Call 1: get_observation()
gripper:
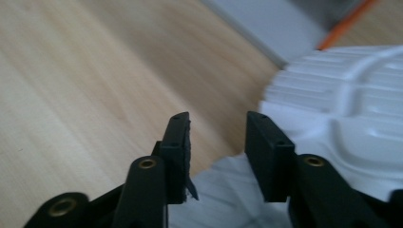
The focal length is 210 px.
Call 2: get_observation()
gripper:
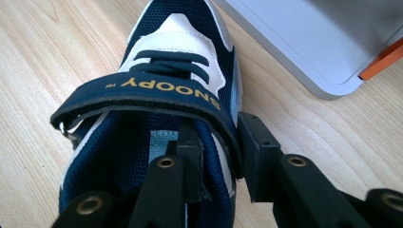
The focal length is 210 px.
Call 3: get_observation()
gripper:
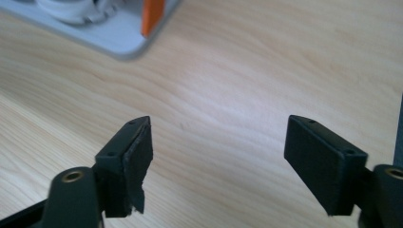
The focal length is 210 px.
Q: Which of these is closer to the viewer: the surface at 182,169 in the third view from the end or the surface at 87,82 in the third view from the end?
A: surface at 182,169 in the third view from the end
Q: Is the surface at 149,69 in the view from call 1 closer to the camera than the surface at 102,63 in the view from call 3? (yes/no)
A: yes
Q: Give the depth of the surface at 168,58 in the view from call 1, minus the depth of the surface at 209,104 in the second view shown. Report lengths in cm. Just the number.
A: 11.1
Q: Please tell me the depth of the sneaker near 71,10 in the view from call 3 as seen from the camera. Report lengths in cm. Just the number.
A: 22.5
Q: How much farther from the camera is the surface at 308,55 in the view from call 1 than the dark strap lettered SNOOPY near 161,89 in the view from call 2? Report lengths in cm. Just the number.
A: 11.4
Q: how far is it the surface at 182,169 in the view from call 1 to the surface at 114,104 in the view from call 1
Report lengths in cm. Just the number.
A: 12.5
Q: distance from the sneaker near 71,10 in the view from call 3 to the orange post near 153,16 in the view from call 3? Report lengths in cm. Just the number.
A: 9.5
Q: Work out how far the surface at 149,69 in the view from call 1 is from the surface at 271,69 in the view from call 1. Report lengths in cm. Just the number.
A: 11.3
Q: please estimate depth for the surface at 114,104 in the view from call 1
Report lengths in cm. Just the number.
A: 17.7
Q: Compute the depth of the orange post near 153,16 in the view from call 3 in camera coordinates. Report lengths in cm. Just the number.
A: 21.4
